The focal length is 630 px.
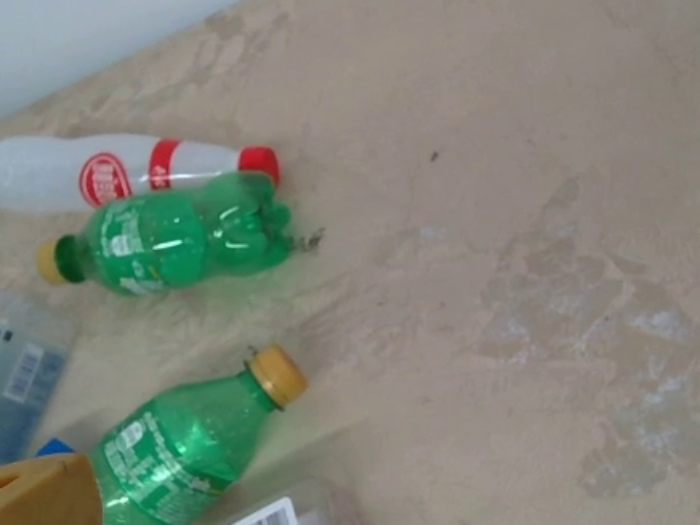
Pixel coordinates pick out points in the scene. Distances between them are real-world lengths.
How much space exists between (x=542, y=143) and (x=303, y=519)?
248mm

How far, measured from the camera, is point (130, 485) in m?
0.292

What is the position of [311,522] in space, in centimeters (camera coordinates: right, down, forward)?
(-1.6, 11.2, 27.4)

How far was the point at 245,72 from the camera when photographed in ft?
1.646

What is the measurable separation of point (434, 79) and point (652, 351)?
0.233 meters

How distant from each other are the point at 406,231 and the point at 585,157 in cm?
11.4

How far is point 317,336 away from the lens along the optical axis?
1.195 ft

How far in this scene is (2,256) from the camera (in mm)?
495

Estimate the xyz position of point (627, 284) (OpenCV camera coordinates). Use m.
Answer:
(0.142, 0.011, 0.313)

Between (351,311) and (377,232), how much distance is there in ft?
0.172

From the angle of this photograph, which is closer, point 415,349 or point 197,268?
point 415,349

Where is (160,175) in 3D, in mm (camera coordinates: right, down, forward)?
(-121, -56, 417)

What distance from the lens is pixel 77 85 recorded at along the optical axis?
1.878 feet

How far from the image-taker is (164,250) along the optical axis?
14.50 inches

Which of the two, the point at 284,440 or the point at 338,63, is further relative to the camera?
the point at 338,63

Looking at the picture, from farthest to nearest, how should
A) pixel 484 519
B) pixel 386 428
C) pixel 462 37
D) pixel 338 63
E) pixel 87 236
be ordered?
pixel 338 63, pixel 462 37, pixel 87 236, pixel 386 428, pixel 484 519

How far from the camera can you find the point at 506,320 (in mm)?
327

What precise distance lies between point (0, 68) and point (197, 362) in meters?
0.358

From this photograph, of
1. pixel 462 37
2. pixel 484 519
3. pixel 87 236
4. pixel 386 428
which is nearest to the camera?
pixel 484 519

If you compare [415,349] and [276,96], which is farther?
[276,96]

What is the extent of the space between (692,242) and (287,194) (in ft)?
0.814

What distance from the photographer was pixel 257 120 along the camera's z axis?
0.470 metres

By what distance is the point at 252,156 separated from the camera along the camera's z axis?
16.20 inches
